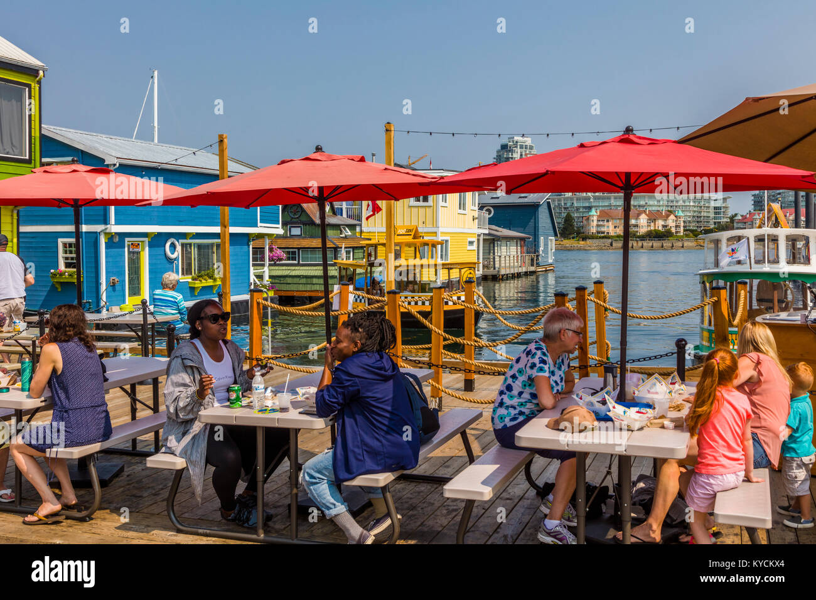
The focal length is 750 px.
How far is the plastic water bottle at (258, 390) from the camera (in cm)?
455.1
